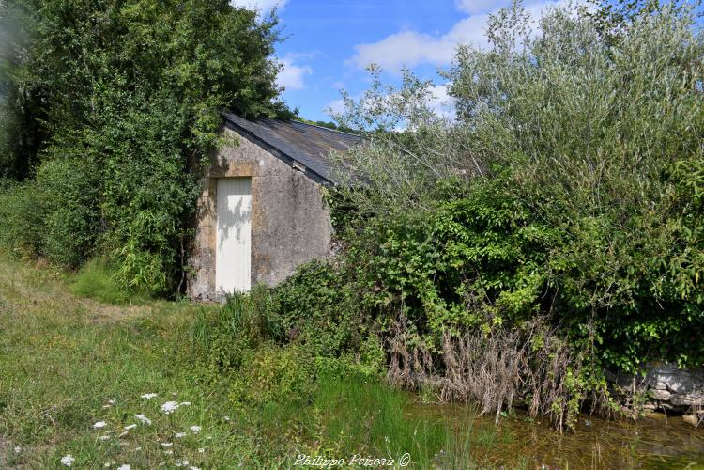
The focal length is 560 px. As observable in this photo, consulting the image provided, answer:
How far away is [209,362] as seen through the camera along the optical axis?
20.4ft

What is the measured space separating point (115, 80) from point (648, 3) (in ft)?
30.1

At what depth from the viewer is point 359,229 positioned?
7.77 metres

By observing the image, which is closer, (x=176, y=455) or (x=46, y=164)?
(x=176, y=455)

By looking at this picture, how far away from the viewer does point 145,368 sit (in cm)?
600

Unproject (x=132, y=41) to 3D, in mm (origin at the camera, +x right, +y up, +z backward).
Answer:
(-4170, 3670, -10578)

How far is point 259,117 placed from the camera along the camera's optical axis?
1170 centimetres

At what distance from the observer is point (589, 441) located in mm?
5465

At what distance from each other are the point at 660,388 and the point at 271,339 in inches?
181

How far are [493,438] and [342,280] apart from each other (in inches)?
120

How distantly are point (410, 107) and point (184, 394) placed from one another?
559 cm

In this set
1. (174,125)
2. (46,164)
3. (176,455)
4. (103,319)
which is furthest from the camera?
(46,164)

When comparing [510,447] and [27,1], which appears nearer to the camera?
[510,447]

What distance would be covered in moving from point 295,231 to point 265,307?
6.15 ft

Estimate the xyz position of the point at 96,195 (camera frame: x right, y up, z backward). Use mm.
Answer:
(-5035, 785, -10945)

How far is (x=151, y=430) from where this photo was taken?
4309mm

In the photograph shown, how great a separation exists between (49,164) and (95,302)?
3764 mm

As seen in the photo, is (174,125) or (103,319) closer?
(103,319)

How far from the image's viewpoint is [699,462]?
16.6ft

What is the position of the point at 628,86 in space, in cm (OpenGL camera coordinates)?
(332, 178, -667)

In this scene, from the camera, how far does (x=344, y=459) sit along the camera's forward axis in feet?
13.8

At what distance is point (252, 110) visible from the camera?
1103 centimetres

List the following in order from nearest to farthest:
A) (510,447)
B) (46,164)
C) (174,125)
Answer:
(510,447) < (174,125) < (46,164)
